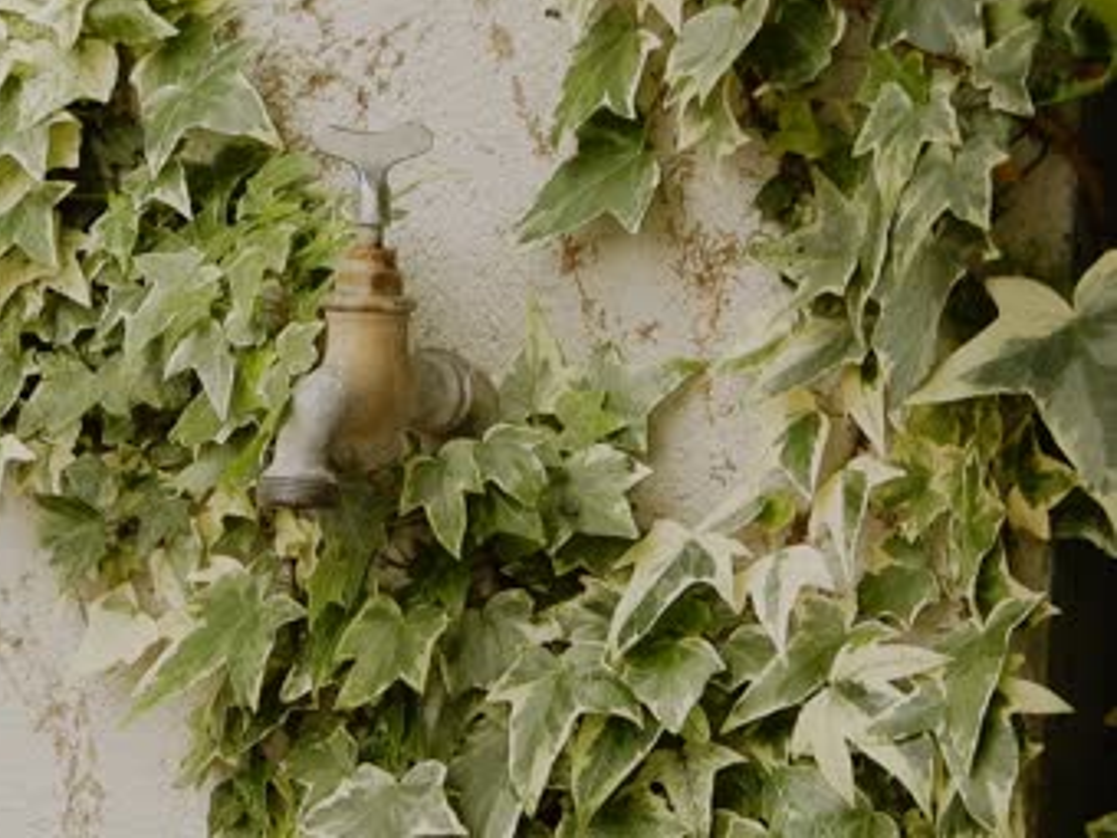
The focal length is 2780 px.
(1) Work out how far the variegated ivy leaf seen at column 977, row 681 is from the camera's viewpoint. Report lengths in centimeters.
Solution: The distance from the camera to the variegated ivy leaf seen at column 977, row 681 is 82.9 centimeters.
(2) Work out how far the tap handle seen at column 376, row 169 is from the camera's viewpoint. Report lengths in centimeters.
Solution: The distance from the camera to the tap handle seen at column 376, row 169 is 91.2 centimeters.
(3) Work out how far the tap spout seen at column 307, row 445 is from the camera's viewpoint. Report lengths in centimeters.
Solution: The distance from the camera to the tap spout seen at column 307, row 445 is 87.4 centimeters.
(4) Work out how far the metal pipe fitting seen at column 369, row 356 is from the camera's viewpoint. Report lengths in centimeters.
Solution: The distance from the camera to the metal pipe fitting seen at column 369, row 356 is 88.1 centimeters.
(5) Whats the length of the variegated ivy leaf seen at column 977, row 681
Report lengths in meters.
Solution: The longest measurement of the variegated ivy leaf seen at column 977, row 681 is around 0.056 meters.
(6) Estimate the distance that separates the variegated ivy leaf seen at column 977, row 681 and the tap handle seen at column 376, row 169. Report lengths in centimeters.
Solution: The distance of the variegated ivy leaf seen at column 977, row 681 from the tap handle seen at column 376, row 169 is about 25.4 centimeters.
